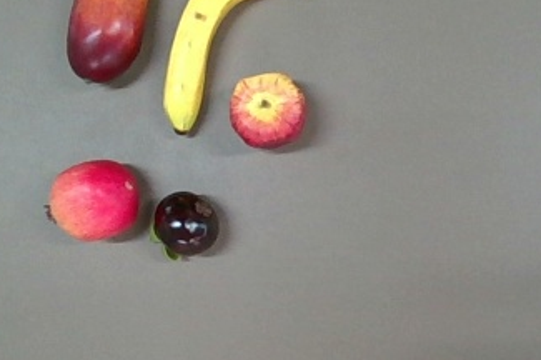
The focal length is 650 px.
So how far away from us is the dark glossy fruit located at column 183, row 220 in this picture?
About 590 mm.

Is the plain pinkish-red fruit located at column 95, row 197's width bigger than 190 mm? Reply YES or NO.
NO.

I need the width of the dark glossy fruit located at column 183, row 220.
About 59 mm.

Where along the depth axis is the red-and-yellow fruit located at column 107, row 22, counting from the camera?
About 572 mm.

